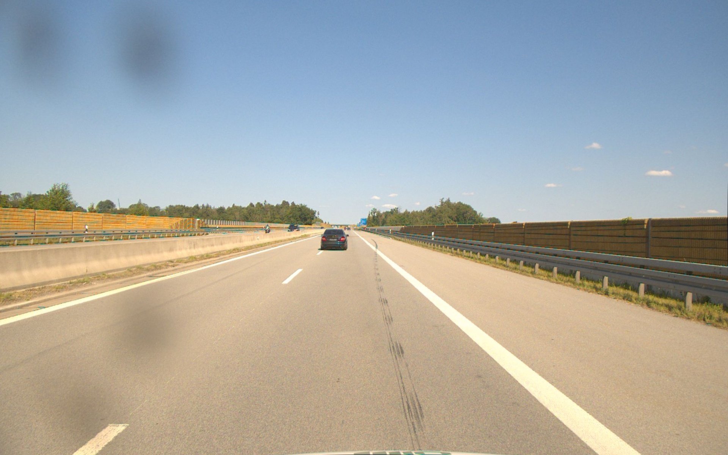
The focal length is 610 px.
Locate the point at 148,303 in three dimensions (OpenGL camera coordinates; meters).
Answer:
(-4.38, -1.50, -12.11)

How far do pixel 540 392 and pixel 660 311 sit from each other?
7372 mm

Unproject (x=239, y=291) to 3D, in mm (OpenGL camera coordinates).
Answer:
(-3091, -1529, -14507)

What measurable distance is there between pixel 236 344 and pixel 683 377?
17.2 feet

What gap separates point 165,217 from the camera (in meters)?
74.2

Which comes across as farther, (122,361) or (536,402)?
(122,361)

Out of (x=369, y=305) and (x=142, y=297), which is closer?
(x=369, y=305)

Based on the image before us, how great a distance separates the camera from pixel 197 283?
1637 centimetres

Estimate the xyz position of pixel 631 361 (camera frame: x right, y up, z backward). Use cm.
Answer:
(308, -155, -723)

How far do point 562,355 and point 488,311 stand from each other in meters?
3.95

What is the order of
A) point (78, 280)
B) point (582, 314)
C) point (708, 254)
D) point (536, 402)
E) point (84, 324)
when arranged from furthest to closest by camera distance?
point (78, 280) > point (708, 254) > point (582, 314) > point (84, 324) > point (536, 402)

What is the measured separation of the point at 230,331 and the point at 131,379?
286 cm

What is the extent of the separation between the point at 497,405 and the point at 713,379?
2.68m

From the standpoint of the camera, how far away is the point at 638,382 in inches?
243

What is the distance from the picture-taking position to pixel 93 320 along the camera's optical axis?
988 centimetres

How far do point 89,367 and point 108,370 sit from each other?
25cm

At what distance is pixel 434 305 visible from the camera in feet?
40.2

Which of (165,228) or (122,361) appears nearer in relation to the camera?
(122,361)

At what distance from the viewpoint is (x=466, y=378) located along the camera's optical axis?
6296 mm

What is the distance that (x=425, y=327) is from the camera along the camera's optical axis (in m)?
9.52

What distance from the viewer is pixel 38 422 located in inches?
187

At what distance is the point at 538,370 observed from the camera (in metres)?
6.72

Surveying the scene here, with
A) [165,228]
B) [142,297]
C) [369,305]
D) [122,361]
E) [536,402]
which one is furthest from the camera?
[165,228]
